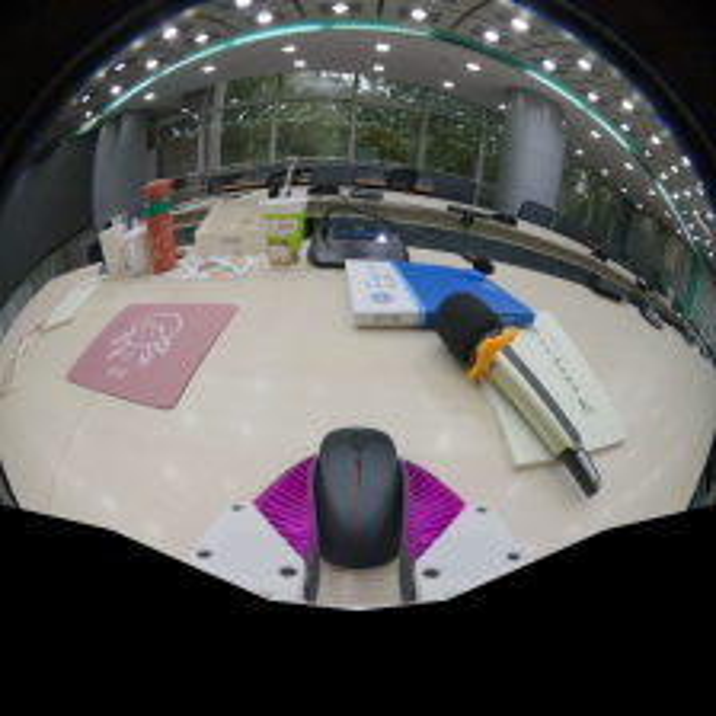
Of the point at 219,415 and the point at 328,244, the point at 328,244 is higher.
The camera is 201 mm above the table.
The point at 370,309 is 28 mm above the table.
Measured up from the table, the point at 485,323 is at 67 mm.
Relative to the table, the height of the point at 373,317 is 19 mm.
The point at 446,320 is 51 mm above the table.
